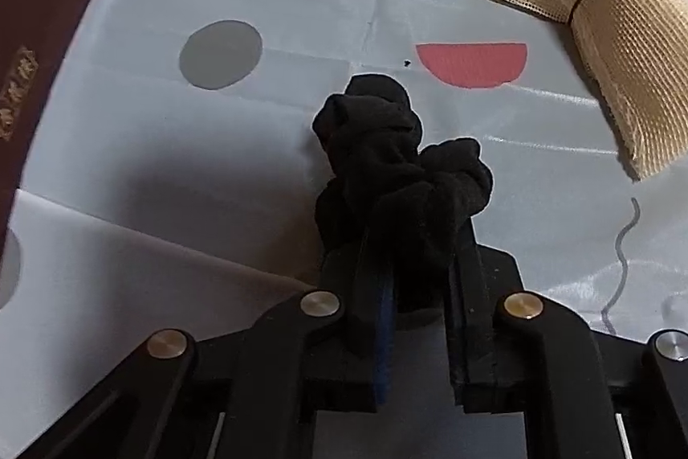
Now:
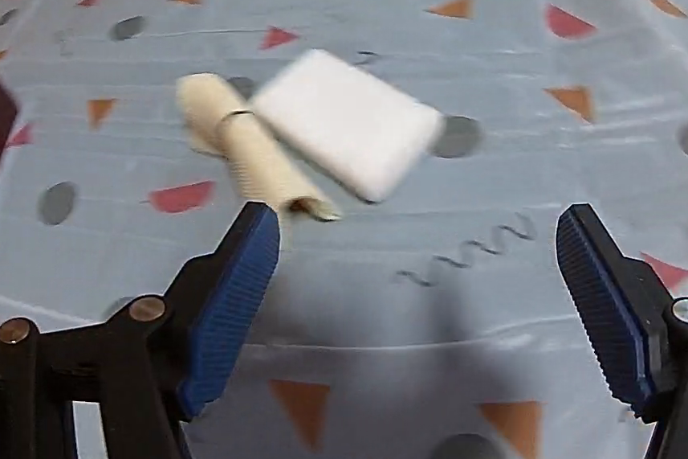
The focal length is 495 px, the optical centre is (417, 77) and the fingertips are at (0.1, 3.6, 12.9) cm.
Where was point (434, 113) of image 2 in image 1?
out of view
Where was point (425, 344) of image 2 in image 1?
out of view
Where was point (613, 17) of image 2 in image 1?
out of view
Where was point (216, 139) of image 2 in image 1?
out of view
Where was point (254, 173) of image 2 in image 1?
[677, 38]
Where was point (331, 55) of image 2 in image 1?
out of view
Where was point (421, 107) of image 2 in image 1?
out of view
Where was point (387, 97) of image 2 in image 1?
out of view
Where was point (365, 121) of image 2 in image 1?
out of view
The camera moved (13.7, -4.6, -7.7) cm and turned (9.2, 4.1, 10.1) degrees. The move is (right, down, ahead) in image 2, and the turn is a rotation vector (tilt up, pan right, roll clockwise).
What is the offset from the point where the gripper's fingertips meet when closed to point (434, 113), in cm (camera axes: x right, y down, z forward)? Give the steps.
In image 1: out of view, so can't triangulate
Estimated depth ~ 25.3 cm
Right of the camera = (x - centre x) * depth / focal length = (434 - 417) * 25.3 / 495 = 0.9 cm
Down from the camera = (y - centre y) * depth / focal length = (113 - 77) * 25.3 / 495 = 1.8 cm
Offset = (right, down, depth) - fingertips = (0.9, 1.8, 25.3) - (0.1, 3.6, 12.9) = (0.8, -1.8, 12.4) cm
If I closed now, would that point be between the fingertips? no
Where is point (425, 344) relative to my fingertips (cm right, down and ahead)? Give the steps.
In image 1: out of view, so can't triangulate
Estimated depth ~ 18.4 cm
Right of the camera ~ 0.4 cm
Down from the camera ~ 11.0 cm
Offset = (right, down, depth) - fingertips = (0.4, 11.0, 18.4) - (0.1, 3.6, 12.9) = (0.3, 7.4, 5.5) cm
If I closed now, would that point be between the fingertips? no
